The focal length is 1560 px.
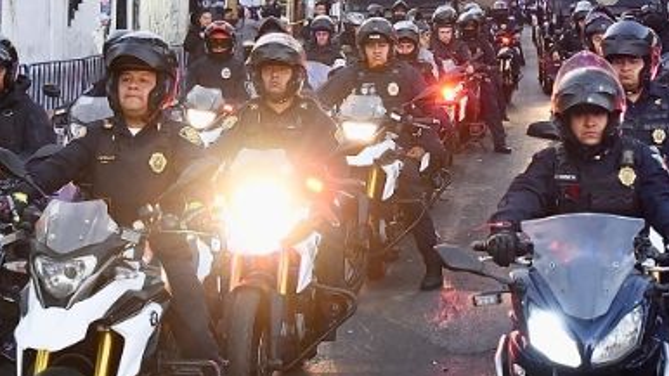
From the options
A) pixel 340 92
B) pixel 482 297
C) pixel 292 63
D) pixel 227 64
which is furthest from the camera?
pixel 227 64

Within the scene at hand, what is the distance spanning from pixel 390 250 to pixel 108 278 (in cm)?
595

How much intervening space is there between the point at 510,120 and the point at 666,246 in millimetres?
17847

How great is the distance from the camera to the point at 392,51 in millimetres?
12531

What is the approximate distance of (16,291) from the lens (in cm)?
761

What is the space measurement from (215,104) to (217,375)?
3.99 metres

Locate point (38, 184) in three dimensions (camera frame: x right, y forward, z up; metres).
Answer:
(-1.25, 6.64, 0.02)

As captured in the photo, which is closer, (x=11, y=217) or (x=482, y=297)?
(x=482, y=297)

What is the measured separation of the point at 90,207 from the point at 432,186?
6.92m

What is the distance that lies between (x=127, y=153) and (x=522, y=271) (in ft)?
7.14

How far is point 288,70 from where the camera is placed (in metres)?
8.20

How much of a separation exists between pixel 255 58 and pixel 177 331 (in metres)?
2.43

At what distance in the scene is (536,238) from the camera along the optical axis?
17.3ft

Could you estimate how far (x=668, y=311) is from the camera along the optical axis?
5530 millimetres

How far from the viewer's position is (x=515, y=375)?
531 cm

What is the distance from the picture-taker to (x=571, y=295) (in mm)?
4985

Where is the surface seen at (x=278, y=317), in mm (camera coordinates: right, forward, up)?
(-250, 7009, -579)

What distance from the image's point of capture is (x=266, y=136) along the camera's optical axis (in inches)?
325

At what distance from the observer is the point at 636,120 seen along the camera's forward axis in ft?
30.4

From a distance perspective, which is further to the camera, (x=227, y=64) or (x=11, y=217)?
(x=227, y=64)

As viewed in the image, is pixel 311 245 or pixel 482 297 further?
pixel 311 245

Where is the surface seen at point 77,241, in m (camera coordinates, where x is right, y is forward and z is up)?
(-0.87, 5.35, -0.18)

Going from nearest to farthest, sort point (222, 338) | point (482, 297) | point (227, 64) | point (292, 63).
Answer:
1. point (482, 297)
2. point (222, 338)
3. point (292, 63)
4. point (227, 64)
